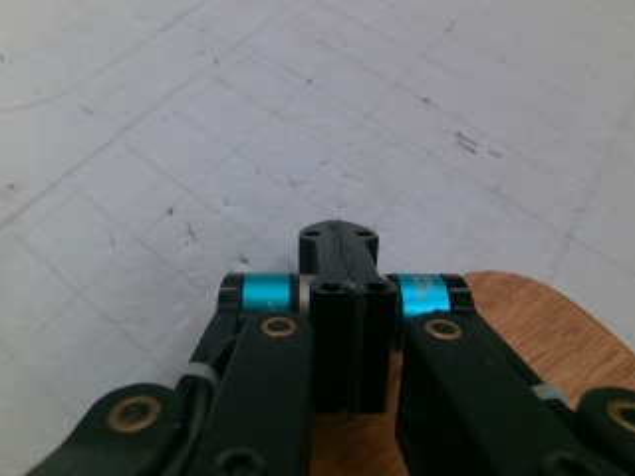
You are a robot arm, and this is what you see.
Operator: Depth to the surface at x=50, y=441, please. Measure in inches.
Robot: 3.5
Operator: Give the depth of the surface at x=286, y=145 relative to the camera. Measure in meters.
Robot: 0.134
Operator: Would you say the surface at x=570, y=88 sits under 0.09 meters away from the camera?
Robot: nope
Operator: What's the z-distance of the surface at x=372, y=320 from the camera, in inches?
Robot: 2.9
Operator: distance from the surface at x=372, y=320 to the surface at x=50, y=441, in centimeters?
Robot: 7.4
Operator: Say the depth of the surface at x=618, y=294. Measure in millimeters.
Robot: 124
